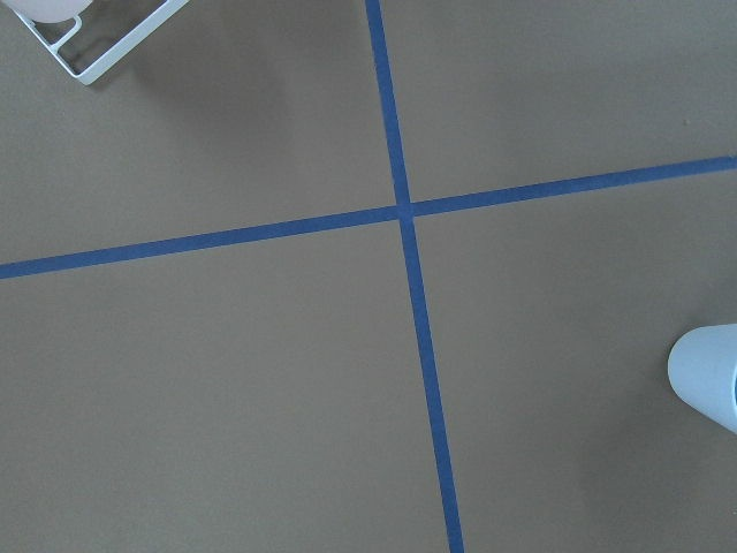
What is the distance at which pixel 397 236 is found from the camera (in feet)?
1.220

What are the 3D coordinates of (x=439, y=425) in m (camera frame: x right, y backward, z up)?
(0.049, -0.372, -0.102)

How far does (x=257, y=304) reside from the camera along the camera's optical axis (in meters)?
0.370

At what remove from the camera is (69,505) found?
14.49 inches

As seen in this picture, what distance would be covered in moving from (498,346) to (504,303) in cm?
3.0

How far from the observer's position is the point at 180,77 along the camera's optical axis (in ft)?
1.212

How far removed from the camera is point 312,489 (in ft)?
1.216

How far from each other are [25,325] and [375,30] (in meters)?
0.316

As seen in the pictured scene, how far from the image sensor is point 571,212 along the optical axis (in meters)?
0.374

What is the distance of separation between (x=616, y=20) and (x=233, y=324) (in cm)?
34.3

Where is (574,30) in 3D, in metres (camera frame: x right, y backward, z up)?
(0.144, -0.375, 0.175)

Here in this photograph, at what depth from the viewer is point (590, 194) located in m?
0.374

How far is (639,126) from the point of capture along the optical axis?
0.375 metres

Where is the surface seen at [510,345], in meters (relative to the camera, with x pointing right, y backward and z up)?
(0.099, -0.373, -0.046)

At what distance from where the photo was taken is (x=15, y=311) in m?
0.367

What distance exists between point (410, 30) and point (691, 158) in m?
0.217

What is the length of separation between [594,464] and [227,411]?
258mm

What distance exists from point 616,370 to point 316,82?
29.0 cm
